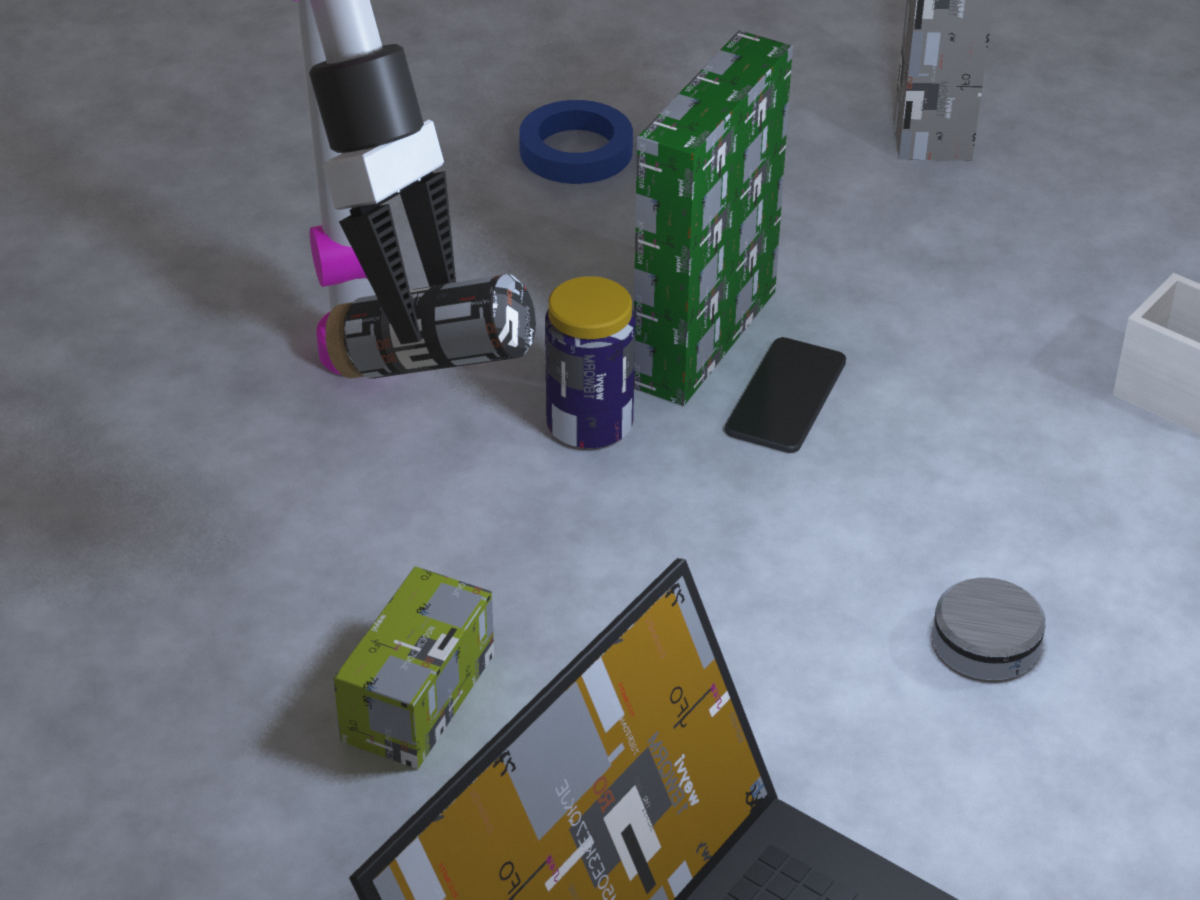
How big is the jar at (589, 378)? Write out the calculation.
Actual span ≈ 14.9 cm
Edge pixels: (589, 276), (589, 448)
Apparent span = 448 - 276 = 172 px
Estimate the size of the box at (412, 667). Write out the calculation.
Actual span ≈ 14.7 cm
Edge pixels: (360, 747), (467, 584)
Apparent span = √((467 - 360)² + (747 - 584)²) = 195 px
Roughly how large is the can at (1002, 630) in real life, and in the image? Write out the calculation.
Actual span ≈ 8.4 cm
Edge pixels: (934, 617), (1042, 639)
Apparent span = √((1042 - 934)² + (639 - 617)²) = 110 px
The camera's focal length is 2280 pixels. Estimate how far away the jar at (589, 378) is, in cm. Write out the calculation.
Depth = focal length · actual span / apparent span = 2280 · 14.9 / 172 = 197.5 cm
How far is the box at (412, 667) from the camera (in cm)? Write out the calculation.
Depth = focal length · actual span / apparent span = 2280 · 14.7 / 195 = 171.9 cm
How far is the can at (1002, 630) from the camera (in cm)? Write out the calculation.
Depth = focal length · actual span / apparent span = 2280 · 8.4 / 110 = 174.1 cm
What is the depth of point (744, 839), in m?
1.63
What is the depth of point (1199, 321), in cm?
201.2
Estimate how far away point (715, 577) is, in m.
1.85
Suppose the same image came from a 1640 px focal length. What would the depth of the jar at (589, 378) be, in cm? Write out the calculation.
Depth = focal length · actual span / apparent span = 1640 · 14.9 / 172 = 142.1 cm
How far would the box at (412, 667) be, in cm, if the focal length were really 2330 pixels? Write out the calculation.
Depth = focal length · actual span / apparent span = 2330 · 14.7 / 195 = 175.6 cm
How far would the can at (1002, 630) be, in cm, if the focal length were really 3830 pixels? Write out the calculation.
Depth = focal length · actual span / apparent span = 3830 · 8.4 / 110 = 292.5 cm
